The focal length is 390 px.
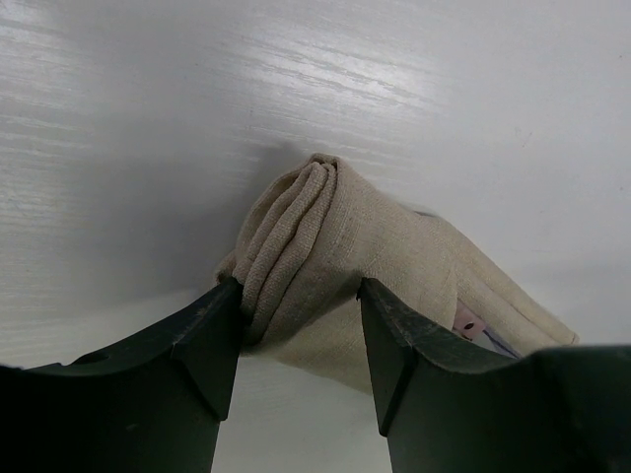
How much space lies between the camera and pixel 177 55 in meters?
0.119

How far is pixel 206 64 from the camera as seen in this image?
0.123 meters

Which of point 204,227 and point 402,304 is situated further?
point 204,227

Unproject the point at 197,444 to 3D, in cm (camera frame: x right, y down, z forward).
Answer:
(-2.8, 4.7, 8.8)

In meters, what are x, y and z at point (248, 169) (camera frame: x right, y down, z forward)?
(-0.026, -0.027, 0.143)

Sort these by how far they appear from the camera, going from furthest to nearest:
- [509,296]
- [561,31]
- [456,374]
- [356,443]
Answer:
[356,443] > [509,296] > [561,31] > [456,374]

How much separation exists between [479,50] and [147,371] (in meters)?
0.168

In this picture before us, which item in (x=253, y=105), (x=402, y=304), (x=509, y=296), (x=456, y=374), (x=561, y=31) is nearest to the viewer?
(x=456, y=374)

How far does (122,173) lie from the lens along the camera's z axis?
4.99 inches

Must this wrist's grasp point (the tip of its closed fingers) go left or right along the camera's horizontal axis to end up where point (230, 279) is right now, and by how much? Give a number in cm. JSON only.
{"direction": "left", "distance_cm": 2.6}

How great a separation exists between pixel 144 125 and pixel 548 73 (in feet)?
0.580

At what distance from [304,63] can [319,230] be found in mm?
59

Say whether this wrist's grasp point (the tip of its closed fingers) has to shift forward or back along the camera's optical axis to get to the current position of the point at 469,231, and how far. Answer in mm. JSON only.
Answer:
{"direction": "forward", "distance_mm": 51}

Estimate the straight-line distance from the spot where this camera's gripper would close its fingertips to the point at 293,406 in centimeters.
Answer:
9.1

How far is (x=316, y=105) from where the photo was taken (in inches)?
5.61

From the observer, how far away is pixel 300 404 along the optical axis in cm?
20.7

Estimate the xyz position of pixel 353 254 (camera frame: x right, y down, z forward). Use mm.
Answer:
(13, 5, 139)

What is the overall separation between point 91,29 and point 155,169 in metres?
0.043

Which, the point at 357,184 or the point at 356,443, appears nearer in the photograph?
the point at 357,184

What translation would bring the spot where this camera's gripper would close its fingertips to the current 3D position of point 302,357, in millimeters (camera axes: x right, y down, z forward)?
(-1, 32, 12)

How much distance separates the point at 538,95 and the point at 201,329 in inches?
7.22

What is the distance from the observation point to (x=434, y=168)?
0.576 feet

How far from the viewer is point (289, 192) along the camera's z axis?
0.436ft

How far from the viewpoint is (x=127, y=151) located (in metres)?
0.124

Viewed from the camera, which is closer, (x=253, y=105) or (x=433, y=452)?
(x=433, y=452)

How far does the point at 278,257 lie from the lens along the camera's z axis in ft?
0.429
